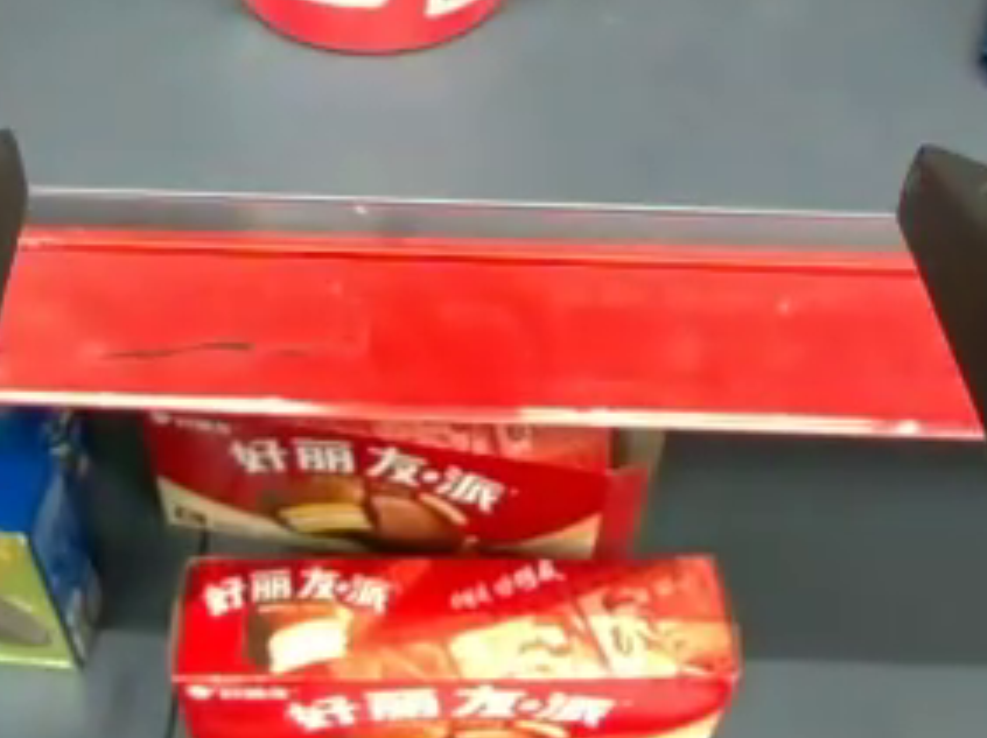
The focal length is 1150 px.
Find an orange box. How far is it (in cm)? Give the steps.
Location: (369, 666)
Opposite edges: (173, 669), (740, 669)
Size in the image = 740 - 173 = 567 px
Actual size ≈ 25.3 cm
Depth = focal length · actual size / size in the image = 1150 · 25.3 / 567 = 51.3 cm
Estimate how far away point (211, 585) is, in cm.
52.8
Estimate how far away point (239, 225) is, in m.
0.25
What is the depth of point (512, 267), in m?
0.24
